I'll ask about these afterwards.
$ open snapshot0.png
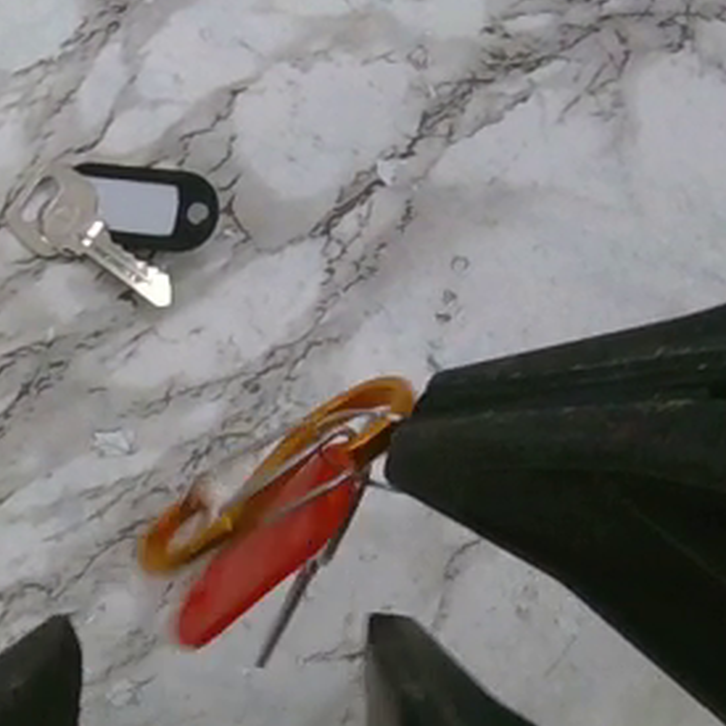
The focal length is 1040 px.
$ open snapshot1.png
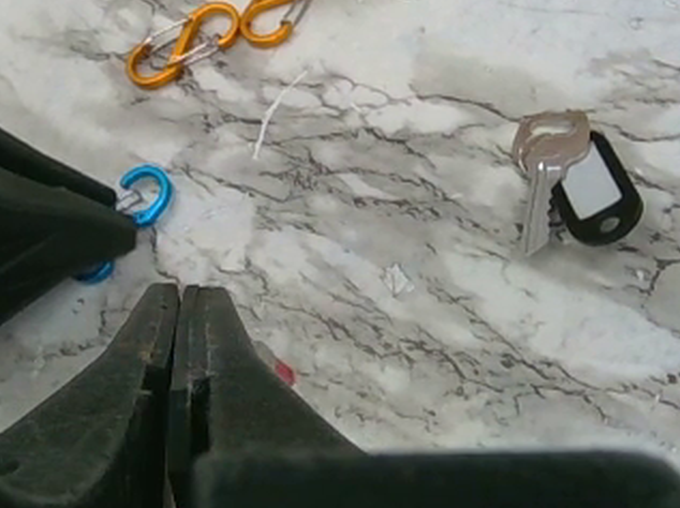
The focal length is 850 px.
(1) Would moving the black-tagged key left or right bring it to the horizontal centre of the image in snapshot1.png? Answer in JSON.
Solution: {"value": "left"}
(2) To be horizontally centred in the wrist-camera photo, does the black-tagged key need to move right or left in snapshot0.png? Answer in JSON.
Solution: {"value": "right"}
